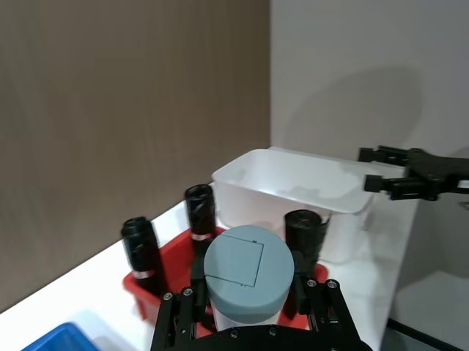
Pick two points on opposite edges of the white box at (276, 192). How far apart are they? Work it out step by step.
Real size ≈ 29.7 cm
Opposite edges: (212, 174), (364, 217)
Size in the image = √((364 − 212)² + (217 − 174)²) = 158 px
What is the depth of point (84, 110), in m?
0.49
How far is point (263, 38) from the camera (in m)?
0.89
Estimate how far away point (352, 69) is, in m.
0.81
